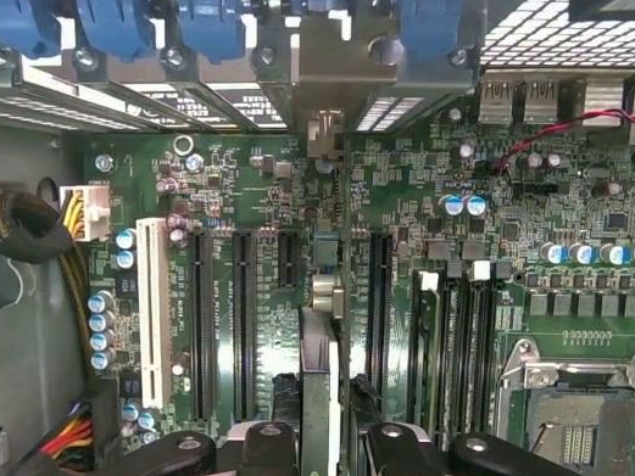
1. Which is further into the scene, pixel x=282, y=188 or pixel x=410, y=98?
Pixel x=282, y=188
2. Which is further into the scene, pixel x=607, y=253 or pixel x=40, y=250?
Pixel x=607, y=253
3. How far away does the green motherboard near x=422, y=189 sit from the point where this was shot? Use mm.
215 millimeters
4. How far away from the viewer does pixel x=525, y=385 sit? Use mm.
220 millimeters
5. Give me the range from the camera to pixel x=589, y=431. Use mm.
225 millimeters
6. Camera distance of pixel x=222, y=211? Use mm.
217 millimeters
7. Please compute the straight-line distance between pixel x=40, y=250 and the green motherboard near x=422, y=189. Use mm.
155 millimeters
